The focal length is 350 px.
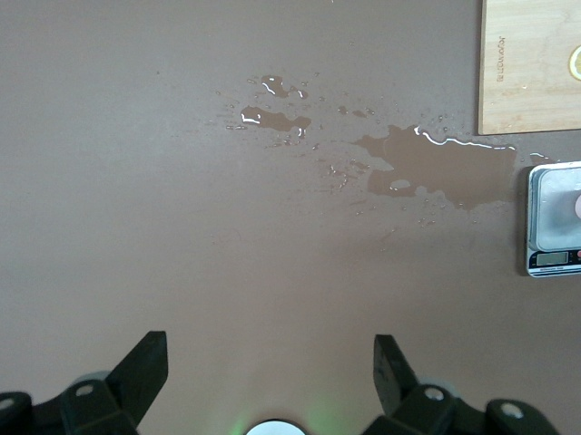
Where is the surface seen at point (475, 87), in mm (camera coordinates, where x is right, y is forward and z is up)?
(309, 594, 228)

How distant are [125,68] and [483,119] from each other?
61.7cm

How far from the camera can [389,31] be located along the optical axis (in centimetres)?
58.0

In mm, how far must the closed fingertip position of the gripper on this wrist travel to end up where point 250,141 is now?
501

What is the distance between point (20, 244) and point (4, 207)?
71mm

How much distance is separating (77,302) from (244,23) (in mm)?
601

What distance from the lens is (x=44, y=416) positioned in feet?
0.33

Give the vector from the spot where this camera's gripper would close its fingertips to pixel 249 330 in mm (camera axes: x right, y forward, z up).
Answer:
(-76, 521, -151)

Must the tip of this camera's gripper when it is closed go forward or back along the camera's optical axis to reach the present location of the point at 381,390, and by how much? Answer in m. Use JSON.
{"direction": "back", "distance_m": 0.030}

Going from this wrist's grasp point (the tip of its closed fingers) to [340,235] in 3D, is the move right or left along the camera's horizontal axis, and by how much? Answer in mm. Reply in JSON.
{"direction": "right", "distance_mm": 97}

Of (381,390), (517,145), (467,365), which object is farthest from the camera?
(467,365)

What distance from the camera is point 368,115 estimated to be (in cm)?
60.6

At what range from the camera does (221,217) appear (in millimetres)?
644

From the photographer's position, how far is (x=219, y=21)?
58.0 cm

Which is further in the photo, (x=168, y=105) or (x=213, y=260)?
(x=213, y=260)

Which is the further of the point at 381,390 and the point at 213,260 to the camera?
the point at 213,260

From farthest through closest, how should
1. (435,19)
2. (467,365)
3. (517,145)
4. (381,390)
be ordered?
(467,365) → (517,145) → (435,19) → (381,390)

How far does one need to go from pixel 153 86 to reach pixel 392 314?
0.60 meters

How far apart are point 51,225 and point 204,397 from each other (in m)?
0.45

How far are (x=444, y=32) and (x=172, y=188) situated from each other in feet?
1.76

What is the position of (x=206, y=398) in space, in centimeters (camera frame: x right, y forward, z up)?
(-17.8, 71.5, -36.3)

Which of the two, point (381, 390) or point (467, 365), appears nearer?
point (381, 390)

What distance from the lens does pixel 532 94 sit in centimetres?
58.5

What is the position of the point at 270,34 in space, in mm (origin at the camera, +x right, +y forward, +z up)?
(-39, 583, 311)

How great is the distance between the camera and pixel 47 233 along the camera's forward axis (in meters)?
0.65

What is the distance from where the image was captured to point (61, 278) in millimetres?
669

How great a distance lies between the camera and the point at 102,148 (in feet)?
2.04
